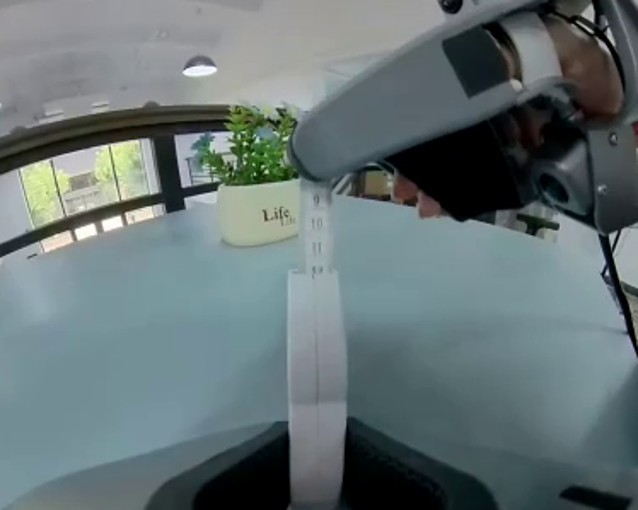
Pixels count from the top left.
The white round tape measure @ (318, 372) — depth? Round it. 0.09 meters
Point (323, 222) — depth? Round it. 0.11 meters
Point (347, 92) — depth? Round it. 0.08 meters
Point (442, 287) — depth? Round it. 0.23 meters
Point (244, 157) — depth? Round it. 0.31 meters
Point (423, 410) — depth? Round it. 0.11 meters
